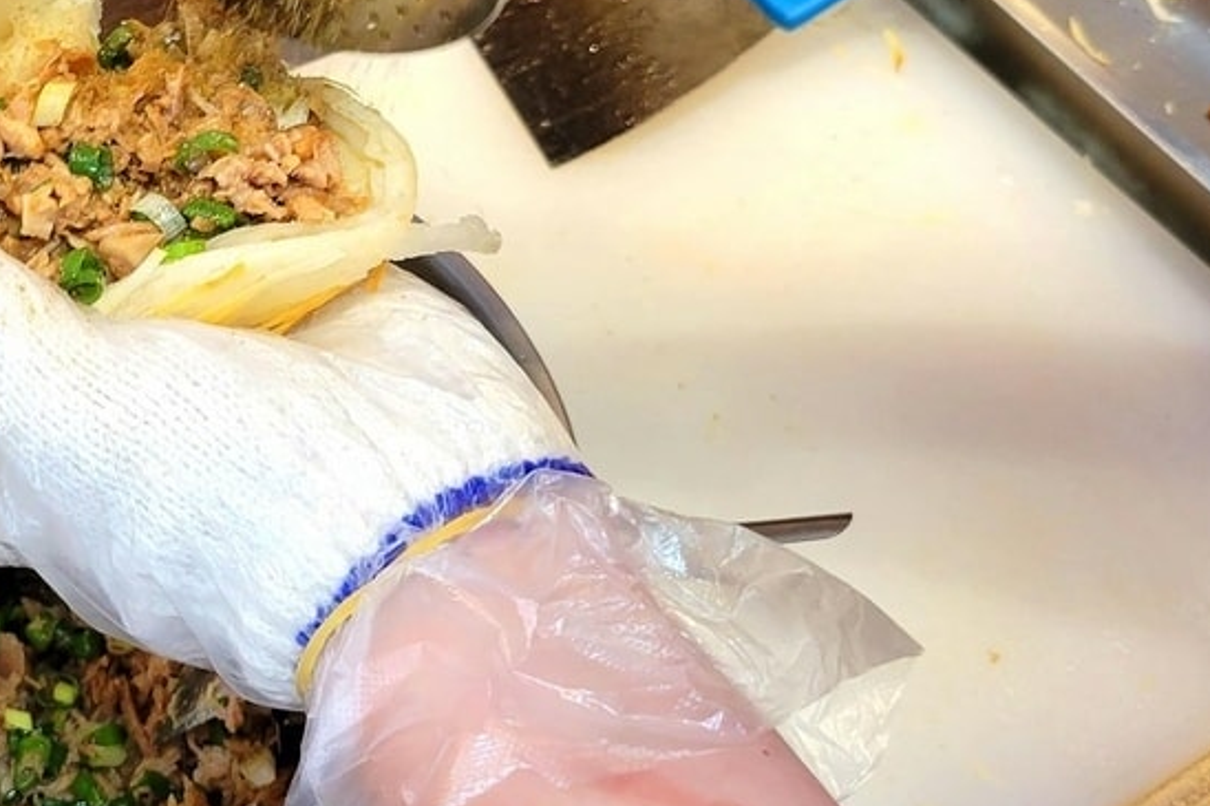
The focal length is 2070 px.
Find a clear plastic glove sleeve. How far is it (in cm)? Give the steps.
Position in the image: (566, 685)
Opposite edges: (294, 785), (840, 581)
Size in the image = √((840 − 294)² + (785 − 581)²) = 583 px
Actual size ≈ 12.2 cm
Depth = focal length × actual size ÷ size in the image = 2070 × 12.2 ÷ 583 = 43.3 cm
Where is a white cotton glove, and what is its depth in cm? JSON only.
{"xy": [168, 427], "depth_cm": 44.2}
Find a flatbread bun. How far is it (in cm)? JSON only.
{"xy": [62, 9], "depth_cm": 54.8}
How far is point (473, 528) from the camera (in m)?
0.434
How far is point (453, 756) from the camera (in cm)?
41.5
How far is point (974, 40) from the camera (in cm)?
75.2
